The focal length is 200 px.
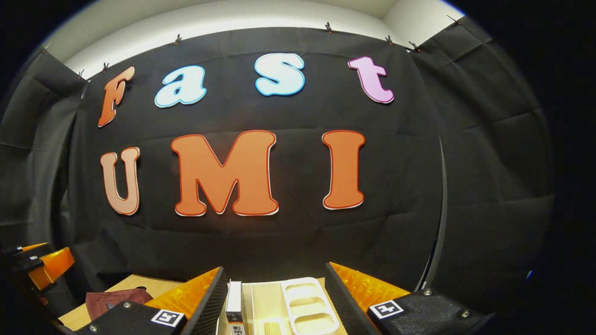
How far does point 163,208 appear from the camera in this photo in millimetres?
547

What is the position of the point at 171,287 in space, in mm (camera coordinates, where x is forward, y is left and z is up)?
(533, 509, -571)

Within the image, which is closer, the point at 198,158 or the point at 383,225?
the point at 198,158

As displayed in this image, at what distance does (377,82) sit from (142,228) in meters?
1.18

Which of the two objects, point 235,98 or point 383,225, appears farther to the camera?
point 383,225

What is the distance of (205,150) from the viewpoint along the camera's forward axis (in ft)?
1.84

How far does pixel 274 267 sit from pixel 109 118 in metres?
0.96

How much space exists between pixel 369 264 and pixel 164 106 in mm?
1087

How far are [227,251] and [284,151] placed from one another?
44.1 centimetres

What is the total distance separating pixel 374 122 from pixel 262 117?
1.347 ft

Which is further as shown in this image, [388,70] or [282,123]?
[388,70]

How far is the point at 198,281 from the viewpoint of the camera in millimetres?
99

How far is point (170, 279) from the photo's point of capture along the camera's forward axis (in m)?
0.57

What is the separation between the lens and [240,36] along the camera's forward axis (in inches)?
23.26

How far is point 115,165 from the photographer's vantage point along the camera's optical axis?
49.9cm

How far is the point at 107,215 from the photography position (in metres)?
0.49

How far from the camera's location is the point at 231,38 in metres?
0.58

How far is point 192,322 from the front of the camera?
51 mm

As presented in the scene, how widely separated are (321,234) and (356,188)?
220 mm

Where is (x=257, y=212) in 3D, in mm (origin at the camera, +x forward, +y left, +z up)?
(599, 128, -162)

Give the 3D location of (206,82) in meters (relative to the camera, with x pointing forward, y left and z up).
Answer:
(0.566, 0.301, 0.347)
